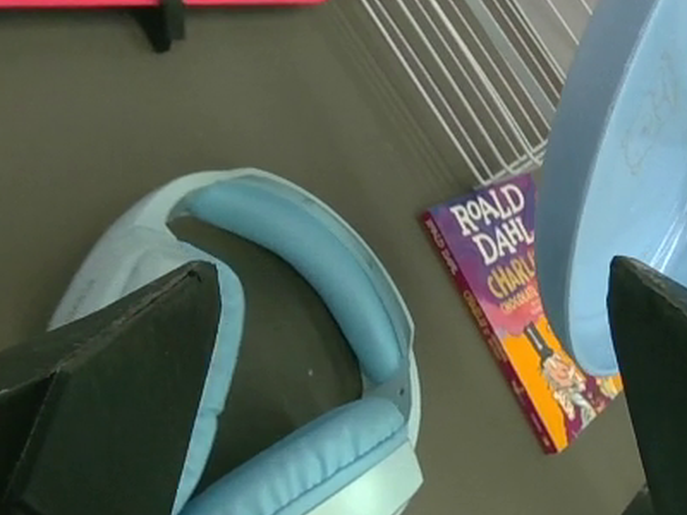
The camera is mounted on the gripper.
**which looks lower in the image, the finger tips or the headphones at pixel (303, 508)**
the headphones at pixel (303, 508)

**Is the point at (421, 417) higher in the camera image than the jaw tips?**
no

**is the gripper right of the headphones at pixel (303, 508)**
yes

